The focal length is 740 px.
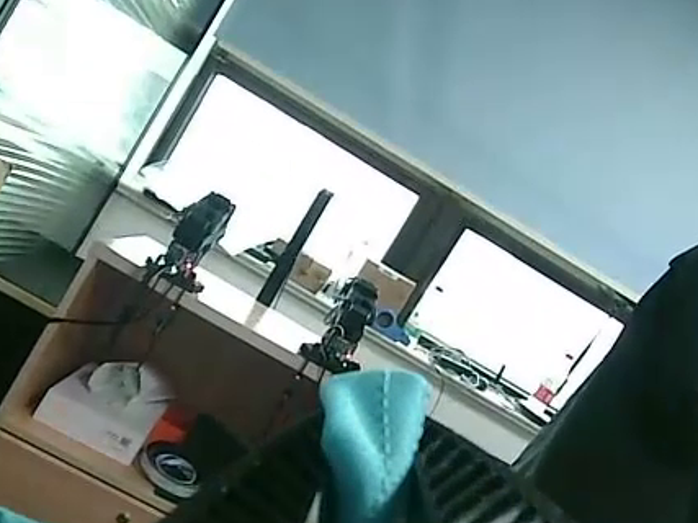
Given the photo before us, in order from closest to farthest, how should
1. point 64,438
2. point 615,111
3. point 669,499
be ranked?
point 669,499
point 64,438
point 615,111

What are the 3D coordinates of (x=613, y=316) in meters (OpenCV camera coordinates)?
(0.922, 0.189, 2.489)

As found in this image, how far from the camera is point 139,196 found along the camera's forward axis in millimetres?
2346

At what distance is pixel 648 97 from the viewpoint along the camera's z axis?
2.385 meters

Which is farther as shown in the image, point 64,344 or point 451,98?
point 451,98

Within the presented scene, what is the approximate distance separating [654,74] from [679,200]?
421 mm

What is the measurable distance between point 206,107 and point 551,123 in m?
1.119

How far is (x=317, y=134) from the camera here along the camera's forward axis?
8.114 feet

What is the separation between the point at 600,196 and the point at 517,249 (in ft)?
1.064

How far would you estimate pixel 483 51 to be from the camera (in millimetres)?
2381

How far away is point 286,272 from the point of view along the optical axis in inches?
77.49

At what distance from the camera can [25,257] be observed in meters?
1.849

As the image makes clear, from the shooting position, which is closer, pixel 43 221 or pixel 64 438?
pixel 64 438

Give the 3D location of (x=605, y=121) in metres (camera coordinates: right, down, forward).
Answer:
(0.843, -0.461, 2.390)

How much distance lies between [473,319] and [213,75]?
1.172 meters

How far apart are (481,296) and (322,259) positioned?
568 millimetres

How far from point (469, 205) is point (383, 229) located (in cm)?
30.5

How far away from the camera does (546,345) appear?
256.8 centimetres

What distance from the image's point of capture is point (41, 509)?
1.348 m

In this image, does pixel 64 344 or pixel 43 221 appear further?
pixel 43 221

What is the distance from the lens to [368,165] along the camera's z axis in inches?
97.65

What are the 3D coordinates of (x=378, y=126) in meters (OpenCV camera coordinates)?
(0.096, -0.432, 2.401)

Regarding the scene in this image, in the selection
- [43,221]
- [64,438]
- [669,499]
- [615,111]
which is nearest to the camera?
[669,499]
